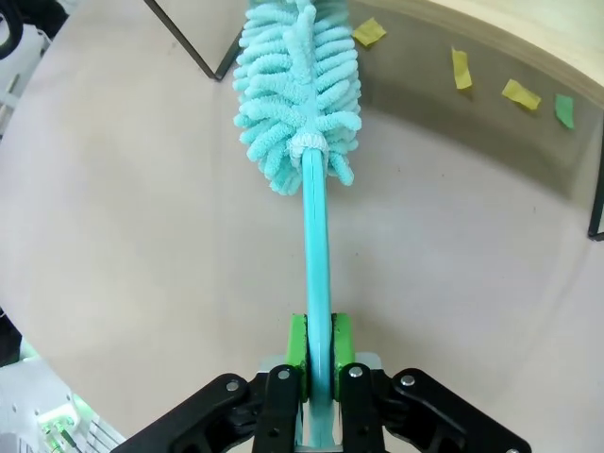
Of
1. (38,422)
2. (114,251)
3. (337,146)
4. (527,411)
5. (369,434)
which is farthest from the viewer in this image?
(38,422)

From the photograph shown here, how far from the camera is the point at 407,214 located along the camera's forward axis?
269mm

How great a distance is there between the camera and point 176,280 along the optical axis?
0.302m

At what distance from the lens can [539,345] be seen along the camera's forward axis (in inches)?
9.07

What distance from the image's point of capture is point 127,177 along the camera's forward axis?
32.9 cm

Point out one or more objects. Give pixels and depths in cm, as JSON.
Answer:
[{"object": "handle", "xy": [315, 236], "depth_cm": 13.4}]

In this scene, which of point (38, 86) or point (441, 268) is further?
point (38, 86)

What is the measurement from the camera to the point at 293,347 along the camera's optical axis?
0.121 m

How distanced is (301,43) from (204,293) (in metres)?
0.226

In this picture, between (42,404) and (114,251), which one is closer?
(114,251)

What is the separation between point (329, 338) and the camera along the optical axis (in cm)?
12.7

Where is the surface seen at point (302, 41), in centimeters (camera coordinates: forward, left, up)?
(14.2, -0.1, 9.0)

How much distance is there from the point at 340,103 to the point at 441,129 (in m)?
0.165

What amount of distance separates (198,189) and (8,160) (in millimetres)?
387

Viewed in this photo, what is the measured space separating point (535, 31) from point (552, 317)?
0.233m

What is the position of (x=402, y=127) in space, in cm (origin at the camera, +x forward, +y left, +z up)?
(27.8, -8.9, 9.2)

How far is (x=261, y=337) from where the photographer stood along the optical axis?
11.03 inches

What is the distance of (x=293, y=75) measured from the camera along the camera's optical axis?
5.70 inches
